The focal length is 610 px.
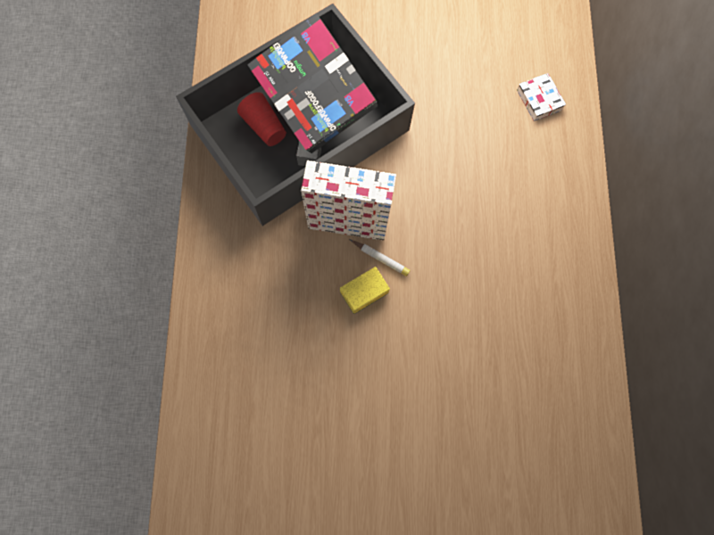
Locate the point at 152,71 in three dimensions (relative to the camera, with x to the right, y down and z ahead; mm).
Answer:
(-774, -741, 2293)

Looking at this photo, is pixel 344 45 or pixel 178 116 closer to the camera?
pixel 344 45

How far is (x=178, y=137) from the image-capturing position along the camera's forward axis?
222.4 cm

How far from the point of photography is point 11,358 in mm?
2005

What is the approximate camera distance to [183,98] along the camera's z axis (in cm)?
126.2

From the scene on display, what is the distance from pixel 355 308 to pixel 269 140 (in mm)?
414

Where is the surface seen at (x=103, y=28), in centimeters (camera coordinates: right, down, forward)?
(-97.9, -92.0, 233.9)

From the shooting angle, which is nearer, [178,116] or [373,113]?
[373,113]

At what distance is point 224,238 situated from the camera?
1.309 m

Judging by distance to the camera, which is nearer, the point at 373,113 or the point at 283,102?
the point at 283,102

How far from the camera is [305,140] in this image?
4.083ft

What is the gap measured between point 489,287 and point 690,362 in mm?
407

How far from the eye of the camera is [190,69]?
2299mm

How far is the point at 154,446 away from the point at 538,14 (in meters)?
1.675

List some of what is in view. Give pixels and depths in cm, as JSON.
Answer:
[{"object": "sponge", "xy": [364, 290], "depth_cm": 124.6}, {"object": "marker", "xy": [382, 258], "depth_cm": 128.7}, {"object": "box", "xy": [312, 84], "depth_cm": 123.6}]

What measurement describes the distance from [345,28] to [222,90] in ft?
0.986

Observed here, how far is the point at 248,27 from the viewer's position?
144.9 centimetres

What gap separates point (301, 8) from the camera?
57.67 inches
